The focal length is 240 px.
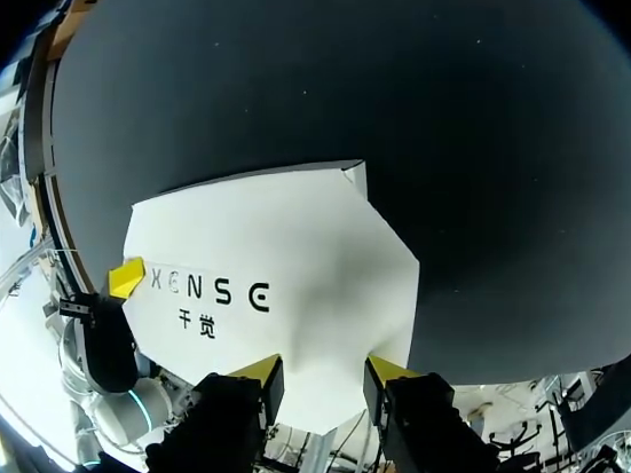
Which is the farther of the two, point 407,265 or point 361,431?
point 361,431

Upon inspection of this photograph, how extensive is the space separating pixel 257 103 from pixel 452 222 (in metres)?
0.151

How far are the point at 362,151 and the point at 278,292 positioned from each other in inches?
3.74

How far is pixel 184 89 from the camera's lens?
155 mm

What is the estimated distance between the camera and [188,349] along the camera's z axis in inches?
6.05

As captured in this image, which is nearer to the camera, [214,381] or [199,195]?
[214,381]

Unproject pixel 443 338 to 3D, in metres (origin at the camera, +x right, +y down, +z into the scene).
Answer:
(0.109, 0.084, 0.170)

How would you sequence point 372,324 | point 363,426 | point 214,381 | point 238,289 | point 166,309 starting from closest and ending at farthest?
point 214,381 < point 372,324 < point 238,289 < point 166,309 < point 363,426

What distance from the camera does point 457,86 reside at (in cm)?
10.3

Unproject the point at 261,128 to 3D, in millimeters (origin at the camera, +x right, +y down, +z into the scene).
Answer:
(-37, -75, 152)

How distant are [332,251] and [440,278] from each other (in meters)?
0.095

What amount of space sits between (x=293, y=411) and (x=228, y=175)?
0.175 metres

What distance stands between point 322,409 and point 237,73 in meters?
0.224

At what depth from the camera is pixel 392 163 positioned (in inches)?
5.35

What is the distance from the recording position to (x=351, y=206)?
0.356 feet

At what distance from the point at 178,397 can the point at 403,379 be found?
3422mm

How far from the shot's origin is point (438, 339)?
0.566ft

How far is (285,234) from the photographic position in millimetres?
117

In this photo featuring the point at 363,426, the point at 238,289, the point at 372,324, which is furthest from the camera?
the point at 363,426

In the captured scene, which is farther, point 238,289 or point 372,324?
point 238,289

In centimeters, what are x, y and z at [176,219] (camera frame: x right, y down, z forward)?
(-10.3, -1.5, 15.8)

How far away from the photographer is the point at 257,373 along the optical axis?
0.085m

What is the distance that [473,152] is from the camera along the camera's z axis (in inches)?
4.54
